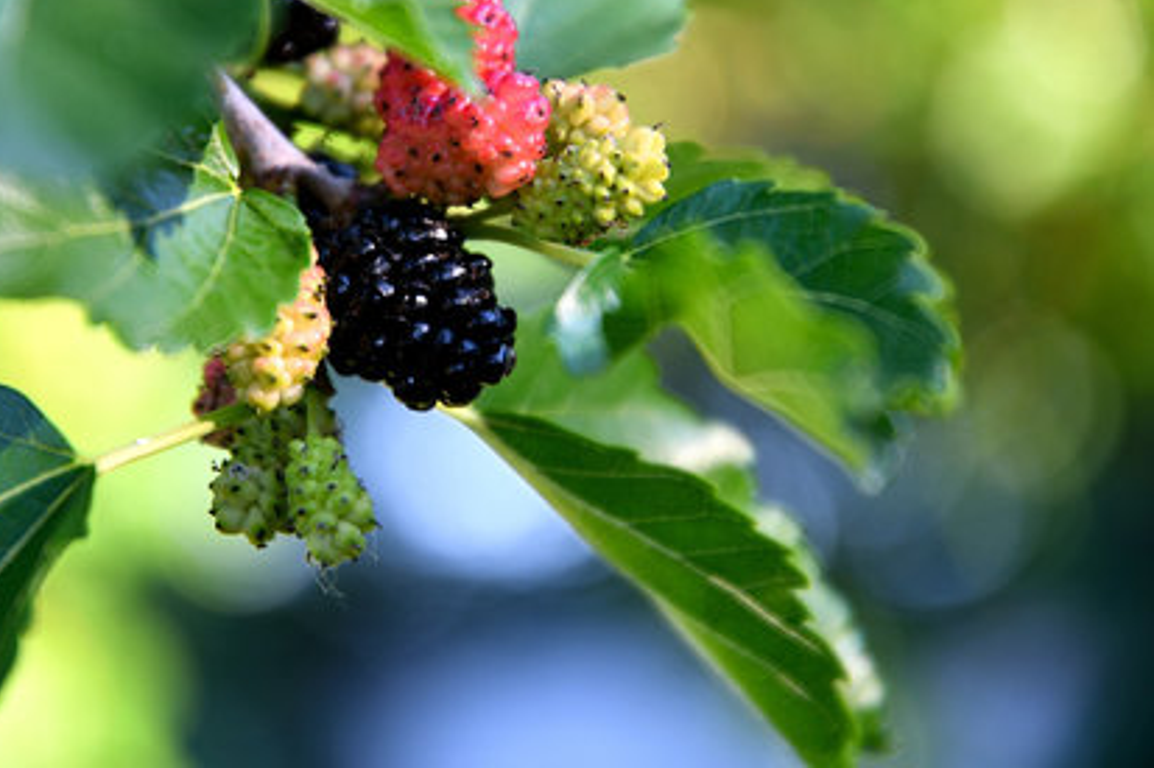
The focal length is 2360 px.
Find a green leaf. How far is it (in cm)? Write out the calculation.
Position in the image: (780, 308)
Edges: (596, 261), (957, 356)
Size in pixels = √((957 − 596)² + (356 − 261)²) = 373 px
Actual size ≈ 3.8 cm
Depth = focal length × actual size ÷ size in pixels = 2360 × 3.8 ÷ 373 = 24.0 cm
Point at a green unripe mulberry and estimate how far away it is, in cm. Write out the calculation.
Position in the image: (593, 166)
Edges: (563, 241), (618, 93)
Size in pixels = √((618 − 563)² + (241 − 93)²) = 158 px
Actual size ≈ 1.7 cm
Depth = focal length × actual size ÷ size in pixels = 2360 × 1.7 ÷ 158 = 25.4 cm
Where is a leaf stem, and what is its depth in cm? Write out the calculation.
Position in the image: (171, 437)
Edges: (96, 467), (250, 409)
Size in pixels = √((250 − 96)² + (467 − 409)²) = 165 px
Actual size ≈ 1.8 cm
Depth = focal length × actual size ÷ size in pixels = 2360 × 1.8 ÷ 165 = 25.7 cm
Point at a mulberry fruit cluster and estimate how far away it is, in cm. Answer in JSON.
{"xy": [459, 124], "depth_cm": 25.3}
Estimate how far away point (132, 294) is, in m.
0.226
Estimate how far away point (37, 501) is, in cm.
26.6
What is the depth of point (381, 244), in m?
0.256
